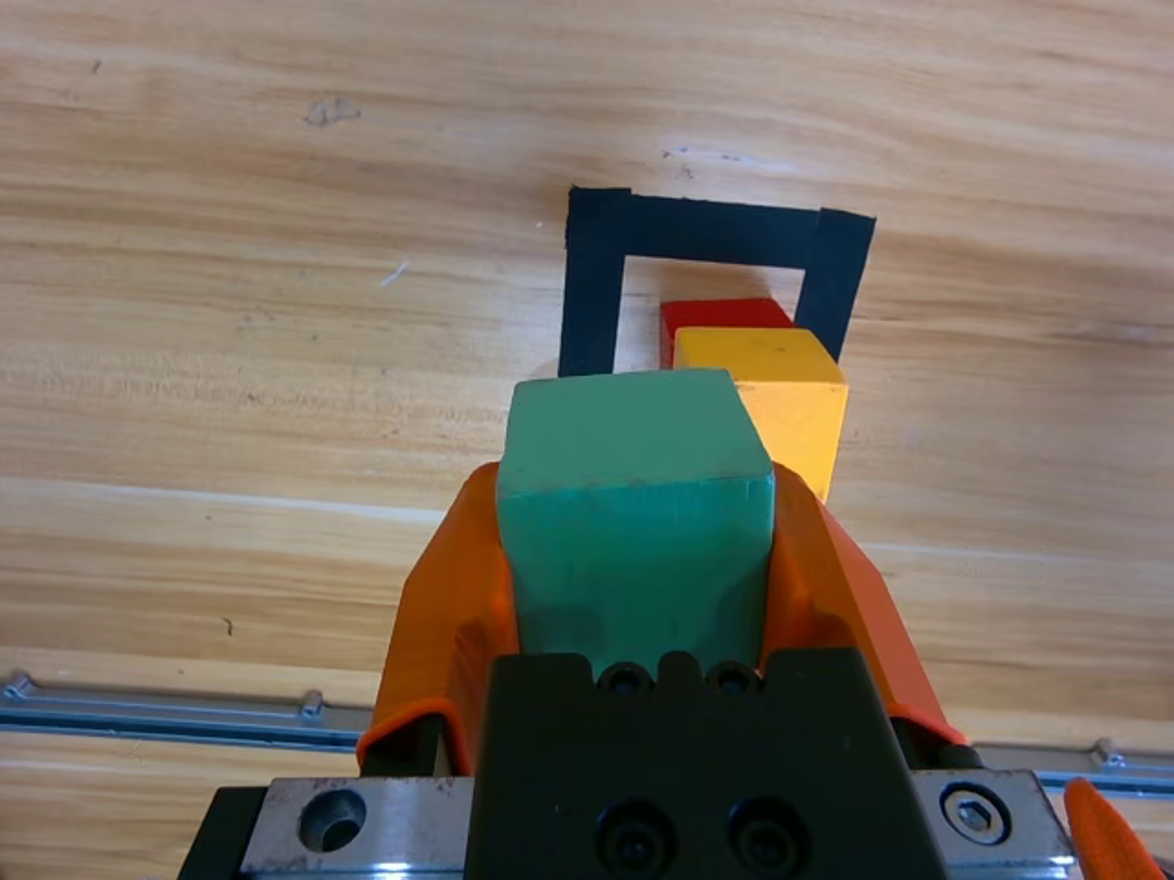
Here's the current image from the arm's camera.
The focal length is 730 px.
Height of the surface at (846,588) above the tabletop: 7 inches
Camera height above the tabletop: 10 inches
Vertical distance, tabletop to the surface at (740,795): 8 inches
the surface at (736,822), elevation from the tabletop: 8 inches
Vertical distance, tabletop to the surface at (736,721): 8 inches
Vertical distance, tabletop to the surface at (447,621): 7 inches
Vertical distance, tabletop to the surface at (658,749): 8 inches
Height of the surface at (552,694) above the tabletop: 8 inches
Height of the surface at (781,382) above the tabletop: 3 inches
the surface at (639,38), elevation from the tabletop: 0 inches
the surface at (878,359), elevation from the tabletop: 0 inches
